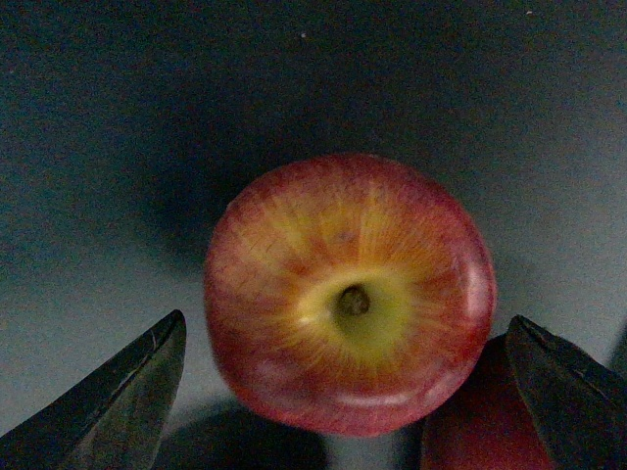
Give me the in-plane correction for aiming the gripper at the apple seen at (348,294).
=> 0.0 cm to the right and 1.4 cm up
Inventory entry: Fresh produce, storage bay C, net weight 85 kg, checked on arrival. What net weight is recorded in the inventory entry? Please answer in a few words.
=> 85 kg
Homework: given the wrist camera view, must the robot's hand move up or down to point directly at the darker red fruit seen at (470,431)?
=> down
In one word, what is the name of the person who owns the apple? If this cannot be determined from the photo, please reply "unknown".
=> Unknown
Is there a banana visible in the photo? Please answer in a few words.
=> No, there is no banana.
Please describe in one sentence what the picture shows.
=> The picture shows a red and yellow apple viewed from close above on a dark greyish surface, with dark gripper fingers at the lower left and right and part of another red object near the bottom right.
